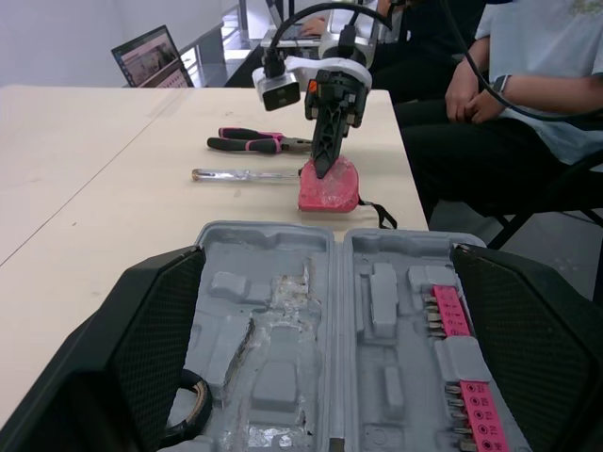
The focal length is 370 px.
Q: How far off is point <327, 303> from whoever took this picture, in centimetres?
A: ~27 centimeters.
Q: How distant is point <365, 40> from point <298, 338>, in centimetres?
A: ~31 centimeters.
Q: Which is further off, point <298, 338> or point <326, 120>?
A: Point <326, 120>.
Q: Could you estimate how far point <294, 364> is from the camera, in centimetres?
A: ~24 centimeters.
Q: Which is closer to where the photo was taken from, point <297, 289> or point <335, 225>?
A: Point <297, 289>.
